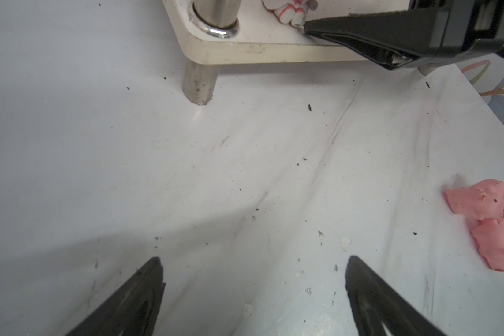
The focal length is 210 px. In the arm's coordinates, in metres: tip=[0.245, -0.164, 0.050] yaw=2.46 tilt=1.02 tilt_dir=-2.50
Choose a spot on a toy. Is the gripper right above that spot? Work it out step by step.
Toy: pixel (487, 199)
Going straight down, the gripper lands at: (226, 271)
Offset right in the picture: about 0.279 m
Offset up in the picture: about 0.063 m
Picture right, in the arm's axes = (cos(yaw), sin(yaw)) = (cos(2.46), sin(2.46)) = (-0.777, 0.630)
Picture up, in the arm's axes = (-sin(yaw), cos(yaw)) = (-0.630, -0.777)
Move = offset right * picture right + offset up * picture up = 0.279 * (-0.777, 0.630) + 0.063 * (-0.630, -0.777) = (-0.256, 0.127) m
Goal = tip + move = (0.245, -0.164) + (-0.256, 0.127) = (-0.011, -0.037) m
Length of the move = sqrt((-0.256)^2 + 0.127^2) = 0.286 m
Lined up (within 0.02 m)? 0.286 >= 0.02, so no
